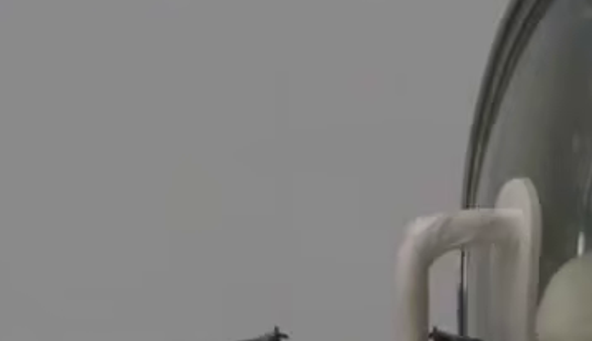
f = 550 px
I'm wondering how far the point at column 0, row 207 is from the cover seen at column 526, row 96. In centimeters, please. A rough figure will do. Reply in plain English. Around 40 cm, point to point.
I'm wondering how far the point at column 505, row 27 is from the point at column 362, row 35. In centimeters, please. A rough figure will do. Reply in plain English. Around 27 cm, point to point.
I'm wondering how far the point at column 129, row 174 is from the point at column 349, row 30. In centimeters, please. A rough figure will do. Reply in plain English. Around 23 cm, point to point.
I'm wondering how far the point at column 285, row 212 is from the point at column 40, row 229. In centimeters, please. A rough figure will do. Reply in plain English. Around 20 cm, point to point.
